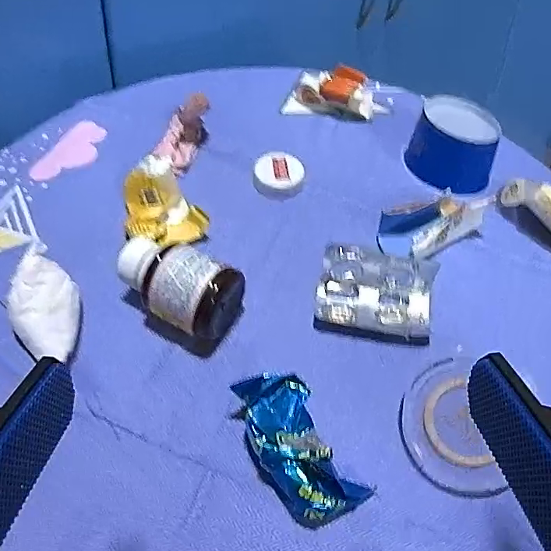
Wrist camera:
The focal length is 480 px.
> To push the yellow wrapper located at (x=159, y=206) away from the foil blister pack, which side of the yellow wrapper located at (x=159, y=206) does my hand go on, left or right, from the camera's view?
Right
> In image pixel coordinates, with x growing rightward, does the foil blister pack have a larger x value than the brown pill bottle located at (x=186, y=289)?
Yes
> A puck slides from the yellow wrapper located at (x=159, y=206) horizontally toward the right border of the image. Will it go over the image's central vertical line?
Yes
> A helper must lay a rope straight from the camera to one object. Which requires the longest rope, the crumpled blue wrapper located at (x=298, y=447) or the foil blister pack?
The foil blister pack
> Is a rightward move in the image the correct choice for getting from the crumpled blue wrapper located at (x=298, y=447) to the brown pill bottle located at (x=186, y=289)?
No
